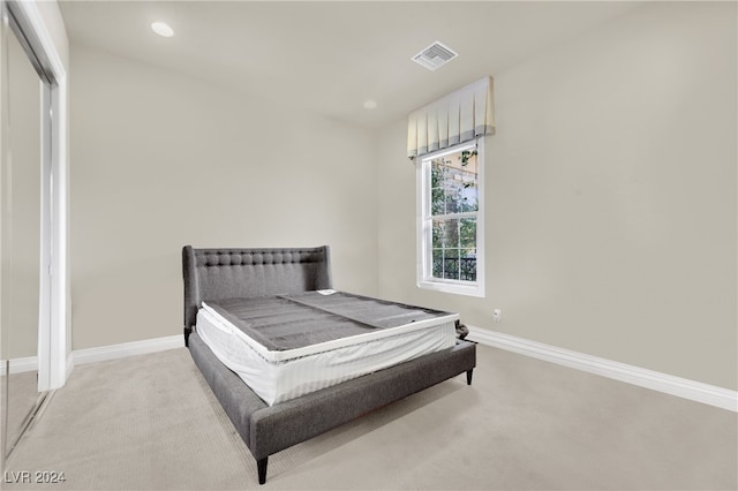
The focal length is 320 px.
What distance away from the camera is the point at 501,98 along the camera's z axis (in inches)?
136

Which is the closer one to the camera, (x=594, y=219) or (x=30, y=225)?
(x=30, y=225)

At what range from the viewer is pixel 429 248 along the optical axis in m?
4.50

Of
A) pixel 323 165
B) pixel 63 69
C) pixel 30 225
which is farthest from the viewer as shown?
pixel 323 165

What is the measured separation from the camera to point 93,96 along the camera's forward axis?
302 centimetres

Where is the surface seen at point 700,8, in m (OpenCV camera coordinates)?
(2.35, -1.68, 2.28)

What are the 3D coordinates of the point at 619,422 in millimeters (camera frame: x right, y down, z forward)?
(1558, 1099, 1998)

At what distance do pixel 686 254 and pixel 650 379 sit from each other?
3.24 feet

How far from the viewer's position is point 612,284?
2695 millimetres

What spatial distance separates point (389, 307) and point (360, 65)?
2467 millimetres

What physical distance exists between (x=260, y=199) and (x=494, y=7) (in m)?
3.04

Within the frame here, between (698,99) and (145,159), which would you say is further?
(145,159)

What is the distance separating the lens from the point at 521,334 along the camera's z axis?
10.8ft

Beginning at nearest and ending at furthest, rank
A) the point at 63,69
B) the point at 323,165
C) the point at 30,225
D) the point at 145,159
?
the point at 30,225 < the point at 63,69 < the point at 145,159 < the point at 323,165

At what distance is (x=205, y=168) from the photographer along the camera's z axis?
3590mm

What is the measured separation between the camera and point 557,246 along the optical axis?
306 centimetres

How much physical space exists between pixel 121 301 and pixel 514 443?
11.6ft

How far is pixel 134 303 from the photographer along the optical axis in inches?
126

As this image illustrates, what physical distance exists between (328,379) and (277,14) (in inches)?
109

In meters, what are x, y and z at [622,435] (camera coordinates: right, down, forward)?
(1.46, 1.10, 1.86)

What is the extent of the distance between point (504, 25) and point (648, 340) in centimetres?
281

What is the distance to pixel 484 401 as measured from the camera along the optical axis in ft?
7.38

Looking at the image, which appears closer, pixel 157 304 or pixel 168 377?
pixel 168 377
